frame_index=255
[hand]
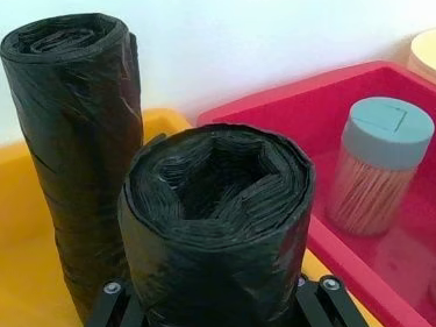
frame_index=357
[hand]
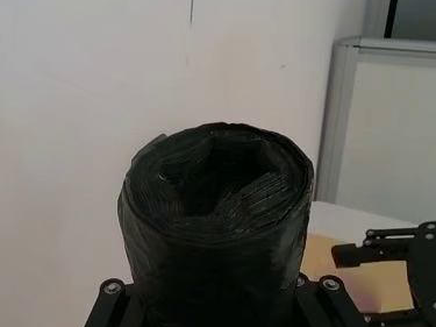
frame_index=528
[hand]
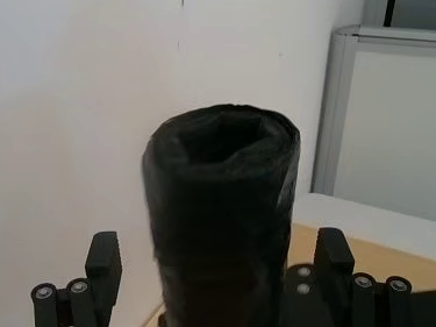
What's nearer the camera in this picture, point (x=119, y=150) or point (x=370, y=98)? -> Point (x=119, y=150)
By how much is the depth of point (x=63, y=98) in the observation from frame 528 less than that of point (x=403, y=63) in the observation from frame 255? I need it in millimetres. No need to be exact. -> 188mm
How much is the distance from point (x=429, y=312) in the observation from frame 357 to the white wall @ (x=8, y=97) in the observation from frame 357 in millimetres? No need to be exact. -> 248mm
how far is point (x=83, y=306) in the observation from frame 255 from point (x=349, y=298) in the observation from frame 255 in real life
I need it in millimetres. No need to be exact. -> 140mm
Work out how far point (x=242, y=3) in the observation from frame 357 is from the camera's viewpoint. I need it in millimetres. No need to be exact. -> 417mm
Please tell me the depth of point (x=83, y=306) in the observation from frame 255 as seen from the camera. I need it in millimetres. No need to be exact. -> 226mm
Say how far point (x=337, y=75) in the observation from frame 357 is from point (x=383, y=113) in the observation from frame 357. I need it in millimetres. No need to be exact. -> 98mm
